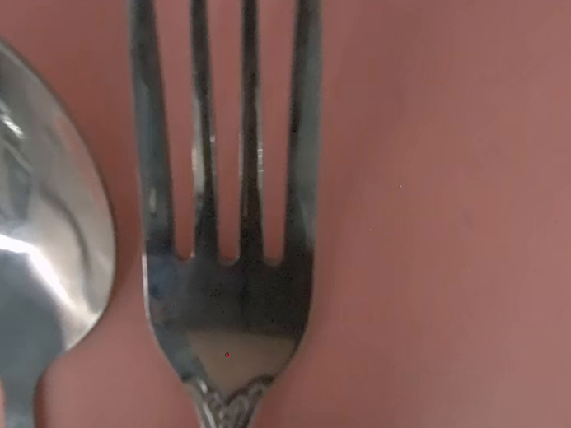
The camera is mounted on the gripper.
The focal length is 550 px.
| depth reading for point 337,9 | 9 cm |
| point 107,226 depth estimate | 8 cm |
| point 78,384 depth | 9 cm |
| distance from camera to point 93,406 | 10 cm |
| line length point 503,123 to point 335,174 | 3 cm |
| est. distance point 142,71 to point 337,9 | 3 cm |
